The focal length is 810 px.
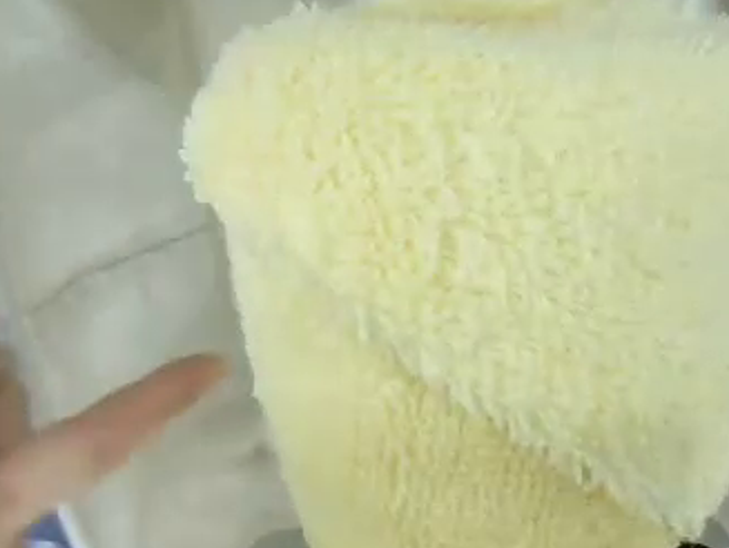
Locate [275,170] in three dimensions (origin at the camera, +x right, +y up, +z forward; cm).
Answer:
(-0.9, 1.1, 8.2)

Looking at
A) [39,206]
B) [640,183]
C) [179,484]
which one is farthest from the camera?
[179,484]

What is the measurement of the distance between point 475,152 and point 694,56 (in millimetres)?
24

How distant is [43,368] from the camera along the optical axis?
0.27m

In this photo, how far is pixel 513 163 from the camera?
76 millimetres

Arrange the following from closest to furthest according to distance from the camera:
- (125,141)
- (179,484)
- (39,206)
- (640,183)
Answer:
(640,183) < (39,206) < (125,141) < (179,484)

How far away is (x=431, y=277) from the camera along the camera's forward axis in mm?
81

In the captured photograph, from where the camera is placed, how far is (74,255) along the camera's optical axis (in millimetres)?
289

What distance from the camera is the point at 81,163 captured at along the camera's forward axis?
0.29m

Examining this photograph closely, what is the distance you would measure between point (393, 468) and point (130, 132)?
0.804 feet

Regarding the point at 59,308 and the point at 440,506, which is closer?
the point at 440,506

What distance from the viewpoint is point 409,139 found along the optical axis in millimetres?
77

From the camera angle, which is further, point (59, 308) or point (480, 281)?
point (59, 308)

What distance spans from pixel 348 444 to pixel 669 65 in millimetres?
55

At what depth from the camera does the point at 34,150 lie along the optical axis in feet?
0.86

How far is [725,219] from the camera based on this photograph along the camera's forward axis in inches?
3.08

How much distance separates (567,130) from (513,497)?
44 millimetres

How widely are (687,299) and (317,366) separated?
0.04m

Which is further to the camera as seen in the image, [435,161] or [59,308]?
[59,308]

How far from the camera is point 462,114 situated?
7.6cm

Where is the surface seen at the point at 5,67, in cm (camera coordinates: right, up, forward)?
(-12.0, 6.6, 24.4)

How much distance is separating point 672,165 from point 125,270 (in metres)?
0.27

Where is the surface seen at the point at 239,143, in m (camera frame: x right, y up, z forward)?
(-0.013, 0.013, 0.083)
